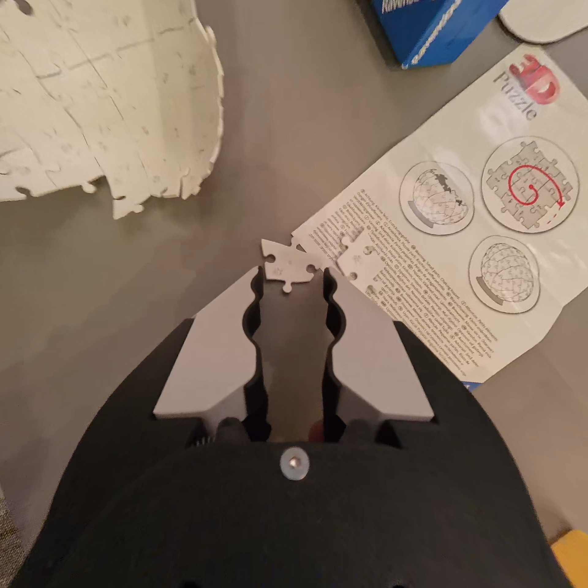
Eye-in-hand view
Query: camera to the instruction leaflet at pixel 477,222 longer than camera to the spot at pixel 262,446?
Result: Yes
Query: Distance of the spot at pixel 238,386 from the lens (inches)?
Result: 3 in
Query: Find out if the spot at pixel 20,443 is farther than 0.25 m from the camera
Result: No
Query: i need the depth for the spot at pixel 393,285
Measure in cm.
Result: 16 cm
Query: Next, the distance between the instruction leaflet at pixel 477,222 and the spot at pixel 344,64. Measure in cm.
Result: 14 cm
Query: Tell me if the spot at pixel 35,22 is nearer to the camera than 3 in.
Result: No
